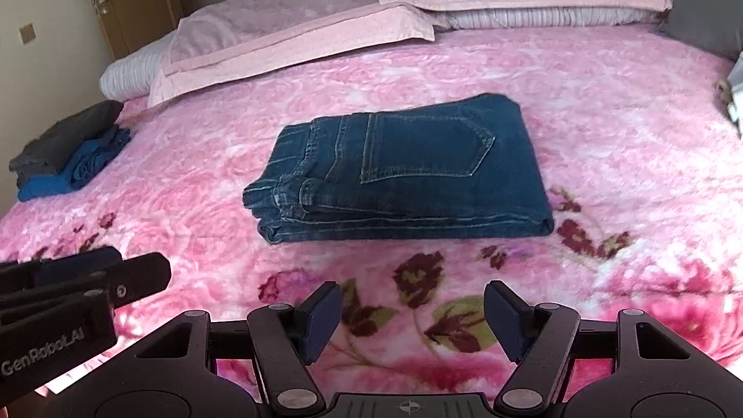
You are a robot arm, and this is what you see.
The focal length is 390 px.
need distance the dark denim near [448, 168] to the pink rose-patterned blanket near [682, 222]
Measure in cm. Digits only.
25.4
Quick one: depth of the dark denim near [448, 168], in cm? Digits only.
39.7
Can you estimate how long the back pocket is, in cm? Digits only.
13.8
